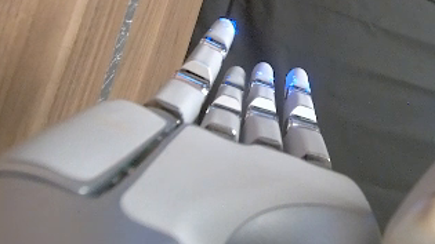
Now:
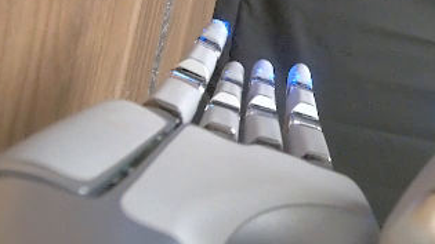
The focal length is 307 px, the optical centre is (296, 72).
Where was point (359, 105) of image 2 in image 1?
[344, 153]
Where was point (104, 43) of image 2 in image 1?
[10, 71]
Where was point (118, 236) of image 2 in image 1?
on the gripper
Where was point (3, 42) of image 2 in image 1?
out of view
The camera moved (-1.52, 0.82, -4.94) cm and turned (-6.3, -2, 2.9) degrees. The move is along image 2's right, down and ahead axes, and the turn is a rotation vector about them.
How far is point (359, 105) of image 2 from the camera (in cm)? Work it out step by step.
Match in image 1: (344, 153)
Lens distortion: small, but non-square pixels can throw off triangulation
Depth: about 66.8 cm
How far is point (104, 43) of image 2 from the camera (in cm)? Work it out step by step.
Match in image 1: (10, 71)
Lens distortion: small
Corrected for the turn = (10, 71) rotated by (6.3, 2, -2.9) degrees = (28, 52)
Disparity in x = 28 - 104 = -76 px
Pixels from centre = 28 - 296 = -268 px
Depth = (focal length * move right - pixels from centre * move ahead) / disparity = (307 * (-1.52) - (-268) * (-4.94)) / (-76) = (-466.64 - 1323.92) / (-76) = -1790.56 / (-76) = 23.6 cm
